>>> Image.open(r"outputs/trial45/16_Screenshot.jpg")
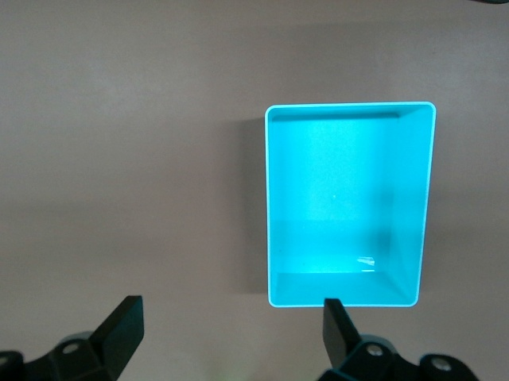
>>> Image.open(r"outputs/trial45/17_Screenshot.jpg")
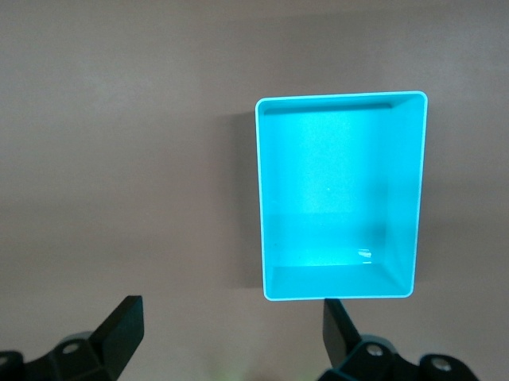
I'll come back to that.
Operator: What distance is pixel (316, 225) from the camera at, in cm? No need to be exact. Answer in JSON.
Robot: {"result_cm": 54}
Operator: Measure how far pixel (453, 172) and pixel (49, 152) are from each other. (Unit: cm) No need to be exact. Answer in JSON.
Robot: {"result_cm": 69}
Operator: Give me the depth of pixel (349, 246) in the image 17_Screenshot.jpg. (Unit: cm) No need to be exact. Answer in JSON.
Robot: {"result_cm": 55}
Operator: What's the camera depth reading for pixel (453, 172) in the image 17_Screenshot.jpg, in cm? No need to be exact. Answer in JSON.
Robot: {"result_cm": 51}
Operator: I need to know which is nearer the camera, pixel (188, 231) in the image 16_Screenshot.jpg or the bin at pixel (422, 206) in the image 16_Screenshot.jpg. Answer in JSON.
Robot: {"result": "bin at pixel (422, 206) in the image 16_Screenshot.jpg"}
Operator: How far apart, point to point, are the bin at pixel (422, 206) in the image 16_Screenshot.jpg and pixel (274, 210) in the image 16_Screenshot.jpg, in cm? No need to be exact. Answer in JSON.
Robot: {"result_cm": 23}
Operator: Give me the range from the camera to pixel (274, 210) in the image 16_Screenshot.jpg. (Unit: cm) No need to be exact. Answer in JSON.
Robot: {"result_cm": 53}
